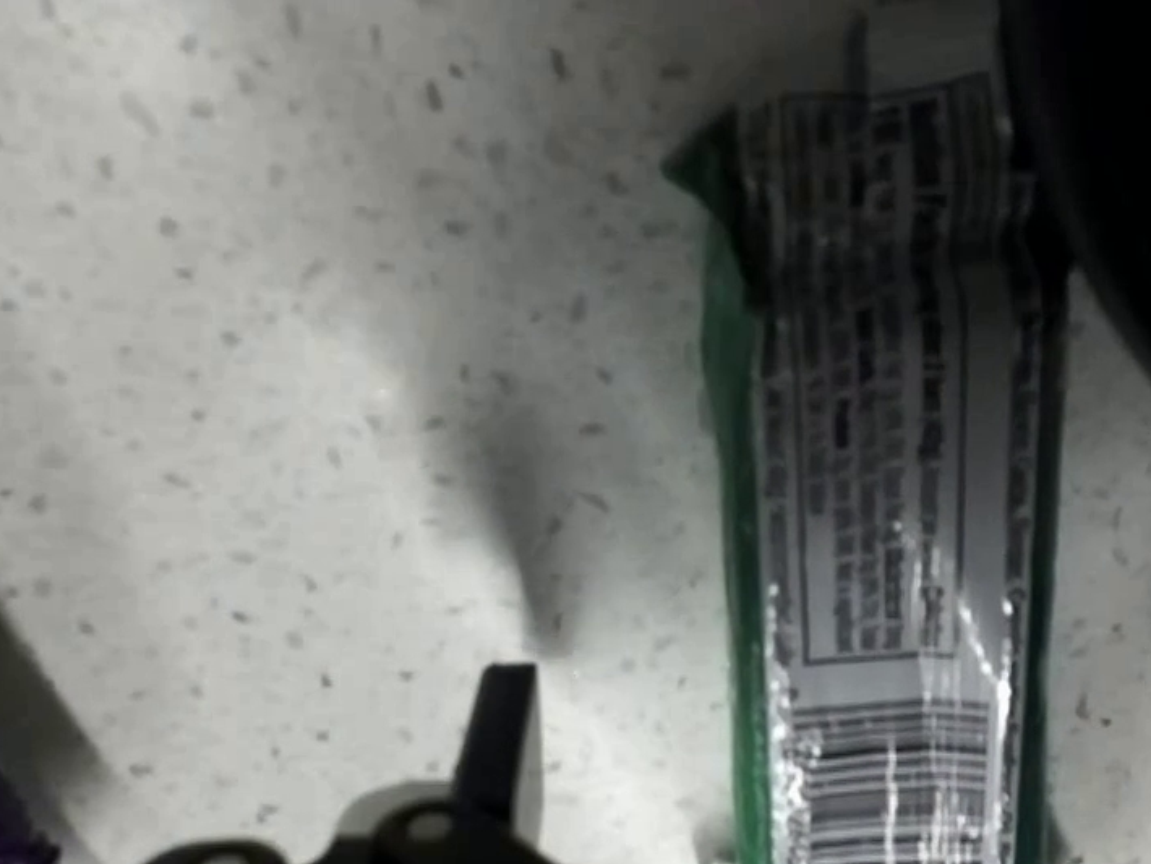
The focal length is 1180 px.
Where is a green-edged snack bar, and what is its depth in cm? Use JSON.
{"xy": [884, 535], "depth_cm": 14.1}
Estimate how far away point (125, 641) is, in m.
0.176
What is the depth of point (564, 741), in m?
0.181
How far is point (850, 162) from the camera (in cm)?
13.1
